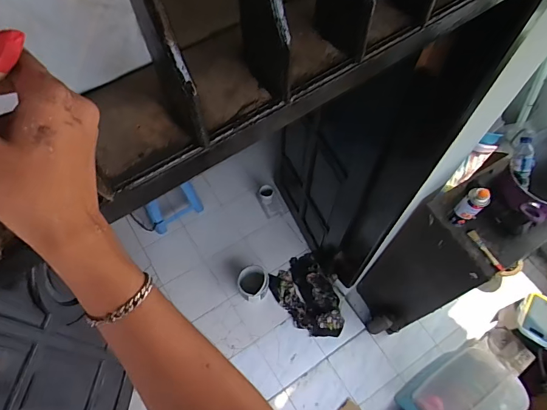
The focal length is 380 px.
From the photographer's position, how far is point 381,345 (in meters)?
2.211

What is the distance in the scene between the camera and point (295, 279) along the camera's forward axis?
7.963 ft

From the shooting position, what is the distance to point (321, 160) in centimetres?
180.3

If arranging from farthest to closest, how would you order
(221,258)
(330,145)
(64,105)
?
(221,258), (330,145), (64,105)

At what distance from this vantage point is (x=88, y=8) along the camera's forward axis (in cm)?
36.2

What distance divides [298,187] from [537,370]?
1.492 meters

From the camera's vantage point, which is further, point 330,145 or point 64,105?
point 330,145

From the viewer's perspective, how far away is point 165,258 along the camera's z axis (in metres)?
2.602

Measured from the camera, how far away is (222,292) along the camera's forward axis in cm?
257.3

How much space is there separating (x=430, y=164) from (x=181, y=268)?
188.8 centimetres

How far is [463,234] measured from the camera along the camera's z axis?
140.4cm

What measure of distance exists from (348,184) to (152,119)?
1270mm

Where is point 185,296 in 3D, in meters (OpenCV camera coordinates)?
(-0.596, 0.621, 2.601)

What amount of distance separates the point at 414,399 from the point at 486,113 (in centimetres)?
144.0

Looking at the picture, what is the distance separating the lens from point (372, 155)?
1.415 m

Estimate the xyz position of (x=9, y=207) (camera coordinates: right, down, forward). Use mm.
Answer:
(-146, 2, 212)

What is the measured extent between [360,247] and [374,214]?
30.5 cm

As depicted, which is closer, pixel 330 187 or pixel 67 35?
pixel 67 35

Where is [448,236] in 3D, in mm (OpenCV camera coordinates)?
(660, 118, 1442)

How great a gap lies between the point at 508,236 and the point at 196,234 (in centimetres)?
187.3

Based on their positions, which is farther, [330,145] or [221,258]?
[221,258]

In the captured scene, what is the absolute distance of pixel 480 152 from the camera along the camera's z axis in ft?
8.222

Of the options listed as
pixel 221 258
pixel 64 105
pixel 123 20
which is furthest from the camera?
pixel 221 258
